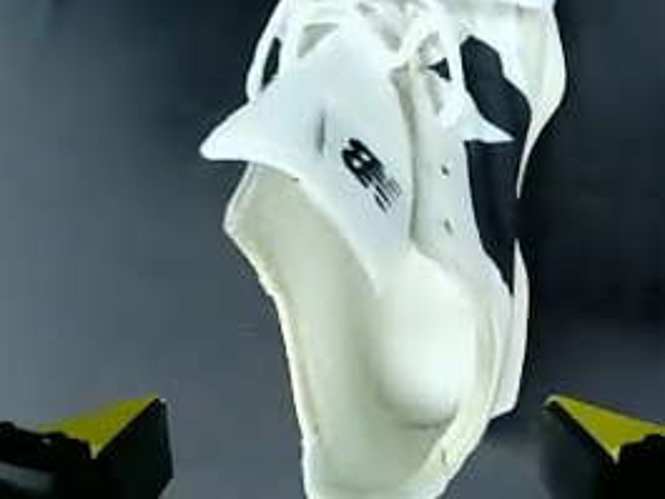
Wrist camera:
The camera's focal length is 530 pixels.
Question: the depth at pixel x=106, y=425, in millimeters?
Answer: About 97 mm

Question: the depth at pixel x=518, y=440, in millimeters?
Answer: About 254 mm

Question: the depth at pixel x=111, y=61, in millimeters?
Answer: About 309 mm

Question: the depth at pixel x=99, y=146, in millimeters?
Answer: About 328 mm

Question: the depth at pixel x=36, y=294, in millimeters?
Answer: About 398 mm

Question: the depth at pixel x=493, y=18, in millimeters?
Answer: About 156 mm

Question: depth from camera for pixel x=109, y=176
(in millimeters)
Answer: About 329 mm

